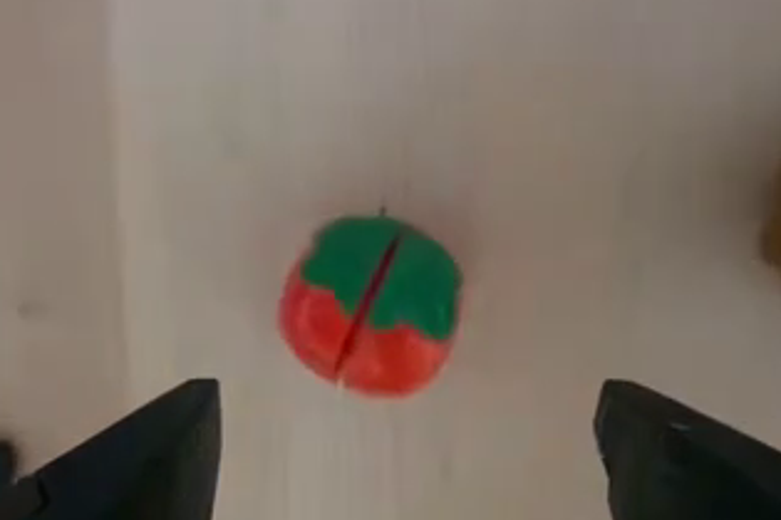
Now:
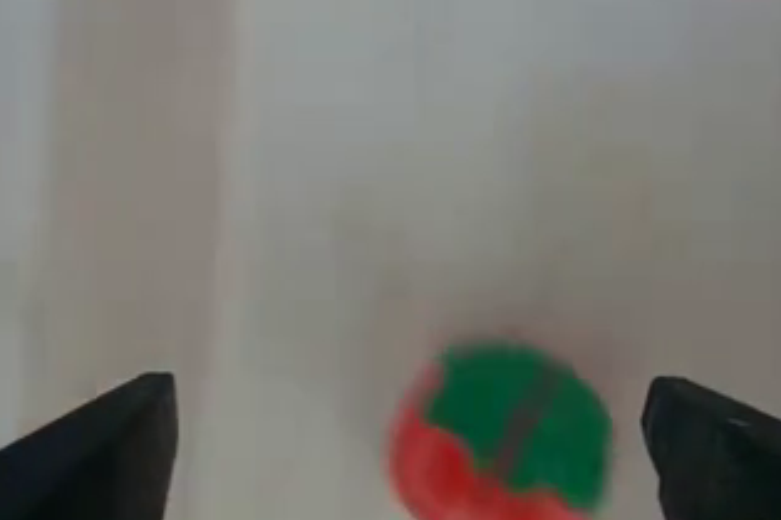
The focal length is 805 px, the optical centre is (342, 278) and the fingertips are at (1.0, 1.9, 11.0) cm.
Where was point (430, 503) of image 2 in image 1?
[317, 352]
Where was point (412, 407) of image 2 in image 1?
[293, 270]
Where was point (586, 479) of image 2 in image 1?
[443, 316]
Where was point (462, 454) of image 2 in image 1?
[338, 306]
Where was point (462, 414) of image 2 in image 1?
[332, 272]
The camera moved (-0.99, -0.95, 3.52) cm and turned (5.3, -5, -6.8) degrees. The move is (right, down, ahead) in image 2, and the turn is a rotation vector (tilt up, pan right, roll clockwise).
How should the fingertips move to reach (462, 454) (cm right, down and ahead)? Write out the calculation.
Match in image 1: (338, 306)
Lens distortion: small
Without the rotation = (338, 306) rotated by (-5.3, 5, 6.8) degrees = (401, 385)
Parallax in y = 385 - 454 = -69 px
Pixels from centre = 385 - 278 = 107 px
Depth = (focal length · move down - pixels from centre · move ahead) / parallax = (805 · (-0.95) - 107 · 3.52) / (-69) = (-764.75 - 376.64) / (-69) = -1141.39 / (-69) = 16.5 cm
Right of the camera = (x - centre x) · depth / focal length = (462 - 342) · 16.5 / 805 = 2.5 cm
Down from the camera = (y - centre y) · depth / focal length = (454 - 278) · 16.5 / 805 = 3.6 cm
Offset = (right, down, depth) - fingertips = (2.5, 3.6, 16.5) - (1.0, 1.9, 11.0) = (1.5, 1.7, 5.5) cm
Between the fingers? no
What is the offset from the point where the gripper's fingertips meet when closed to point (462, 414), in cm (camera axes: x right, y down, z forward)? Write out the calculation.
Match in image 1: (332, 272)
Lens distortion: small
Without the rotation = (332, 272) rotated by (-5.3, 5, 6.8) degrees = (399, 350)
Parallax in y = 350 - 414 = -64 px
Pixels from centre = 350 - 278 = 72 px
Depth = (focal length · move down - pixels from centre · move ahead) / parallax = (805 · (-0.95) - 72 · 3.52) / (-64) = (-764.75 - 253.44) / (-64) = -1018.19 / (-64) = 15.9 cm
Right of the camera = (x - centre x) · depth / focal length = (462 - 342) · 15.9 / 805 = 2.4 cm
Down from the camera = (y - centre y) · depth / focal length = (414 - 278) · 15.9 / 805 = 2.7 cm
Offset = (right, down, depth) - fingertips = (2.4, 2.7, 15.9) - (1.0, 1.9, 11.0) = (1.4, 0.8, 4.9) cm
Between the fingers? no
